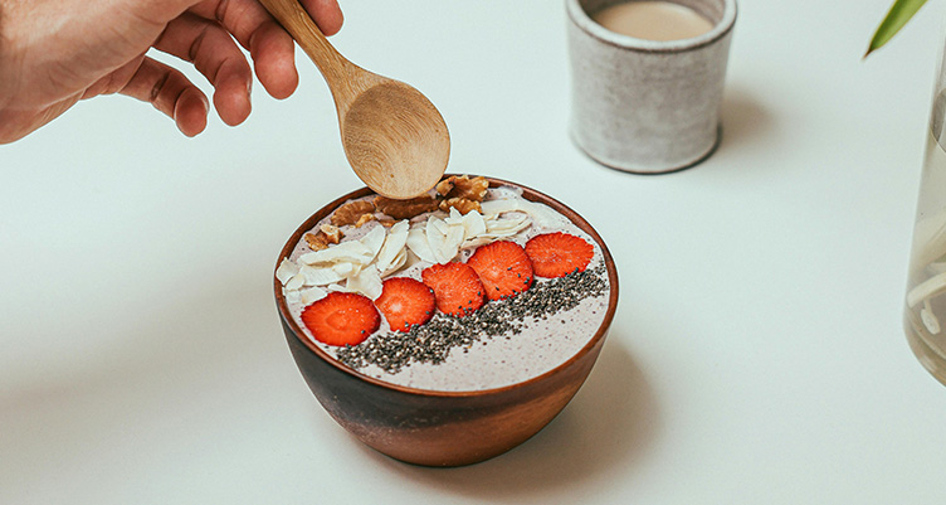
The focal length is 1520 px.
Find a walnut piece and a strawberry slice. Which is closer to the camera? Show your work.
Walnut piece: at (405, 207), depth ~ 63.9 cm
Strawberry slice: at (341, 319), depth ~ 57.9 cm
Comparison: 57.9 < 63.9
Closer to the camera: strawberry slice
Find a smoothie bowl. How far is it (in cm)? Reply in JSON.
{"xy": [447, 316], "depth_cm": 59.1}
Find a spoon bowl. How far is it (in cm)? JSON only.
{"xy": [395, 140], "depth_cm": 63.7}
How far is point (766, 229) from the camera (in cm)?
72.3
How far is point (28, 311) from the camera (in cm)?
68.1
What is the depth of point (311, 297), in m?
0.59
